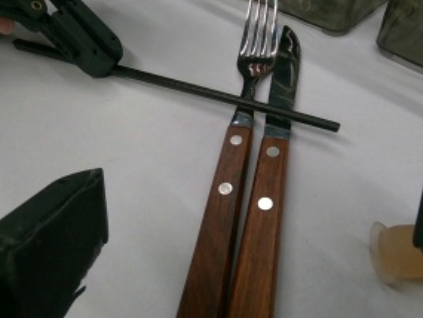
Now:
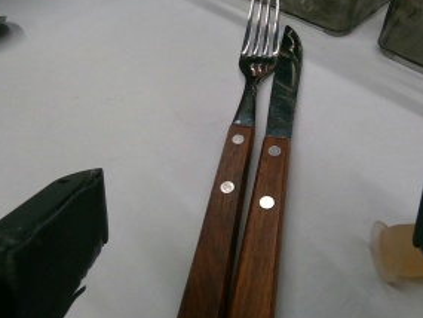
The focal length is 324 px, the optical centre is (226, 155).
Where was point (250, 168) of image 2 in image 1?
[248, 169]
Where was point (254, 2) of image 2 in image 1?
[252, 2]
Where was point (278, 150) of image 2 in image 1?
[276, 151]
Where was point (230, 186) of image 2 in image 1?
[229, 187]
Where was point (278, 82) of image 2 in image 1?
[276, 82]
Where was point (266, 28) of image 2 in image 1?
[264, 28]
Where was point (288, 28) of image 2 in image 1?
[286, 29]
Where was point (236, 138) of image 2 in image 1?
[234, 139]
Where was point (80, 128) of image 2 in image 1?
[78, 129]
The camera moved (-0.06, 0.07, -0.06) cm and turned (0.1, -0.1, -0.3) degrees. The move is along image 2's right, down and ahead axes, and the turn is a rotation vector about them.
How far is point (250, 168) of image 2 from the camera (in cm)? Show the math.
Same point in image 1: (248, 169)
Lens distortion: small
Without the rotation = (248, 169) rotated by (-0.1, 0.1, 0.3) degrees = (248, 170)
Disparity in x = 248 - 250 = -2 px, too small to triangulate
Depth ≈ 15.2 cm
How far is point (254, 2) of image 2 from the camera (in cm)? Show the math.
Same point in image 1: (252, 2)
Lens distortion: small
Without the rotation = (252, 2) rotated by (-0.1, 0.1, 0.3) degrees = (253, 3)
Disparity in x = 253 - 254 = -1 px, too small to triangulate
Depth ≈ 24.2 cm
